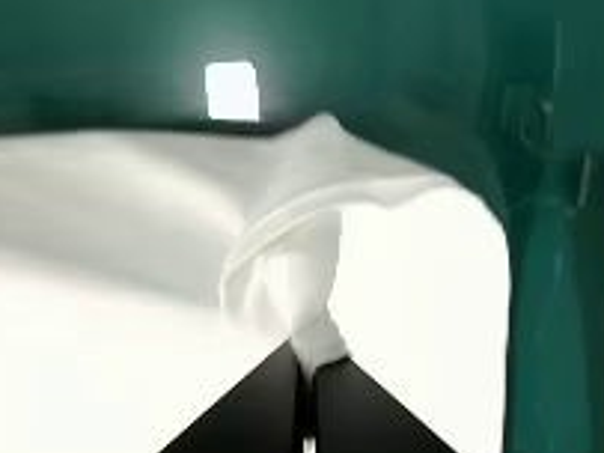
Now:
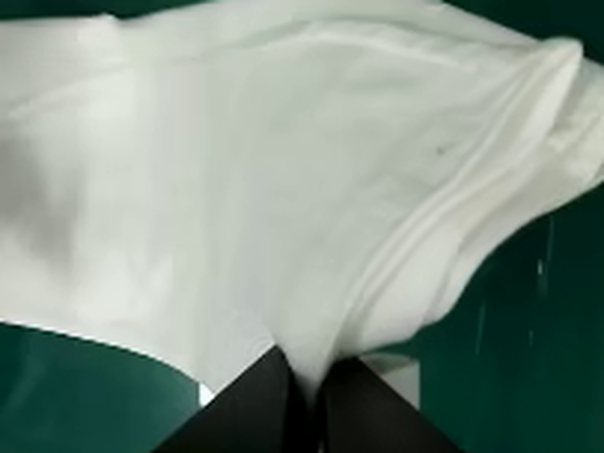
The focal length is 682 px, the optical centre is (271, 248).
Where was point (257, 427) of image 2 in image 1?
on the gripper
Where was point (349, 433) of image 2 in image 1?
on the gripper
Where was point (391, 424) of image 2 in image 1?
on the gripper
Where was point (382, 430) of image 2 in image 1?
on the gripper
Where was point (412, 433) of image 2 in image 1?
on the gripper
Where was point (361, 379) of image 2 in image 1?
on the gripper
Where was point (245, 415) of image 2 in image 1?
on the gripper
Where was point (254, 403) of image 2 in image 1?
on the gripper
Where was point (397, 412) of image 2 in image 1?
on the gripper
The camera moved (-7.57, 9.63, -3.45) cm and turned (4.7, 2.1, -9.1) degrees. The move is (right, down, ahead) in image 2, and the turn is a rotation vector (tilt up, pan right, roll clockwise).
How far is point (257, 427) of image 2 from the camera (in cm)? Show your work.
Same point in image 1: it moves with the camera, so can't triangulate
Estimated depth ≈ 12.0 cm
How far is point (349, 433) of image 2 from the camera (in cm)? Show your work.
Same point in image 1: it moves with the camera, so can't triangulate
Estimated depth ≈ 12.0 cm
